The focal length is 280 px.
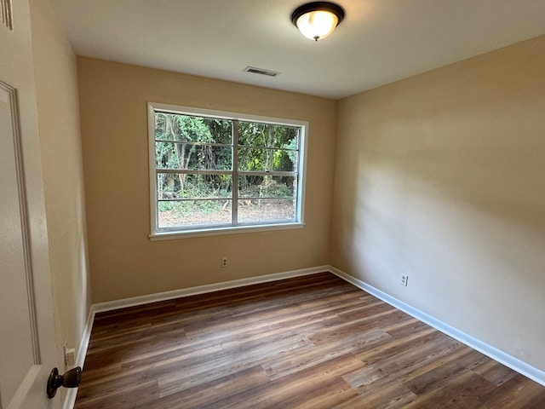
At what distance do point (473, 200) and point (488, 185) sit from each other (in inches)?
6.8

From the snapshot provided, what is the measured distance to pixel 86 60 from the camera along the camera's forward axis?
8.27 ft

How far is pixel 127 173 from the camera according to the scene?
2.79 metres

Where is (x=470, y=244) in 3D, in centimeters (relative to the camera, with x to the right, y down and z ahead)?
(174, 35, 242)

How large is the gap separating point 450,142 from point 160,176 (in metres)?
2.91

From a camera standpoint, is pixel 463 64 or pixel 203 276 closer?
pixel 463 64

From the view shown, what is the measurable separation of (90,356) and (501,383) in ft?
10.1

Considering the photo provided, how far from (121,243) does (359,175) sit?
288 centimetres

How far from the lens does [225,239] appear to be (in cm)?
336

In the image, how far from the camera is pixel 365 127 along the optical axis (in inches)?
135

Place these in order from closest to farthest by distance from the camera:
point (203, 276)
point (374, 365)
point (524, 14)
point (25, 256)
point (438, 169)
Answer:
point (25, 256), point (524, 14), point (374, 365), point (438, 169), point (203, 276)

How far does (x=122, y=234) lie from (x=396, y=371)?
9.07ft

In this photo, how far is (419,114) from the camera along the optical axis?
9.16 ft

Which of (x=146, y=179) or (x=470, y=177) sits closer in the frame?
(x=470, y=177)

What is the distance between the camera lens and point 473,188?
7.79 ft

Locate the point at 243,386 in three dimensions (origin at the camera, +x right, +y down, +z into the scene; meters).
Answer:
(-0.20, 1.25, 1.90)

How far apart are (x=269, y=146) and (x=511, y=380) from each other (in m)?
3.16

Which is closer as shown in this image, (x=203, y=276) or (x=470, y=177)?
(x=470, y=177)

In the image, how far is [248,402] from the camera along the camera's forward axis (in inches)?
69.6

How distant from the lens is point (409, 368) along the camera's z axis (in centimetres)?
212

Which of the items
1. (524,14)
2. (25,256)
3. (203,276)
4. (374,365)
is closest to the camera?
(25,256)

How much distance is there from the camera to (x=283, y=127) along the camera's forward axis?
3.67m

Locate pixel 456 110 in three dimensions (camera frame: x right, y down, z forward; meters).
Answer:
(1.65, -0.84, 2.48)
